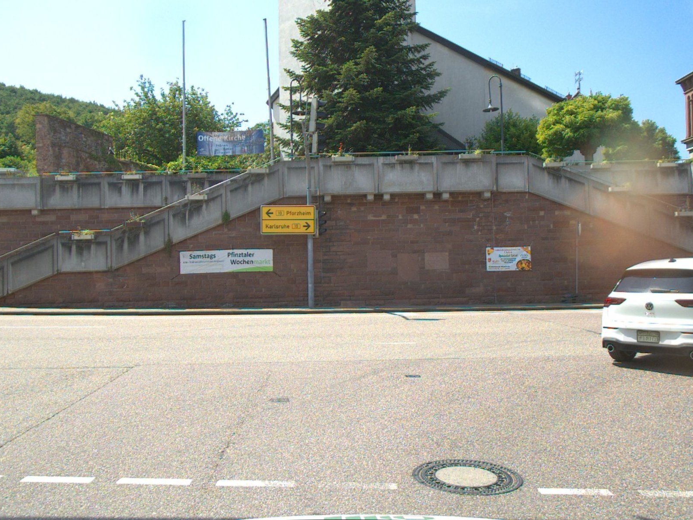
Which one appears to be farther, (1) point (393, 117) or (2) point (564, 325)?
(1) point (393, 117)

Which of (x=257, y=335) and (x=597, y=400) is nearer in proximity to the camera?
(x=597, y=400)

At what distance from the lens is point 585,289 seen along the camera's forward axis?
2655 cm

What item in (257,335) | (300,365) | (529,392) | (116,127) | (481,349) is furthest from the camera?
(116,127)

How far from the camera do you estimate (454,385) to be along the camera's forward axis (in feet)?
27.6

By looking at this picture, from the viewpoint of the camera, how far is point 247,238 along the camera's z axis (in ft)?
85.4

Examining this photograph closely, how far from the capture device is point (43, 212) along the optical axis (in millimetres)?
28900

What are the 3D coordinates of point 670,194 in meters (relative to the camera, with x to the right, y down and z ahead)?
(13.63, -2.62, 29.49)

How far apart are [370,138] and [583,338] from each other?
22.1 m

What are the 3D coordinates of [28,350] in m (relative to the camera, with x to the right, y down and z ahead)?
(-5.55, 1.50, 12.19)

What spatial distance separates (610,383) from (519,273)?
18.4m

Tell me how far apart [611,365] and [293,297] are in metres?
17.5

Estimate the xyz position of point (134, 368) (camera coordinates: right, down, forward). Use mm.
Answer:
(-3044, 1478, 10030)

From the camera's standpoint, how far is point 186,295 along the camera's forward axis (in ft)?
86.2

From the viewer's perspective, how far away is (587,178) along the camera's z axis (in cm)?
2659

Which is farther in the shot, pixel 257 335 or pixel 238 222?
pixel 238 222

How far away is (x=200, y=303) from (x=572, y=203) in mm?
14499

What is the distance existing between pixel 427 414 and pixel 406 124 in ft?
84.6

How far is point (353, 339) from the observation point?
13.2 metres

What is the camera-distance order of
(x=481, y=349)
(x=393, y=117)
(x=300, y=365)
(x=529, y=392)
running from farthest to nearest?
(x=393, y=117)
(x=481, y=349)
(x=300, y=365)
(x=529, y=392)

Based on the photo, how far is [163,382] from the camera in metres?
8.69

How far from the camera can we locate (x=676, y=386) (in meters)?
8.34

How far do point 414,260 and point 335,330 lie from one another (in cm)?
1191
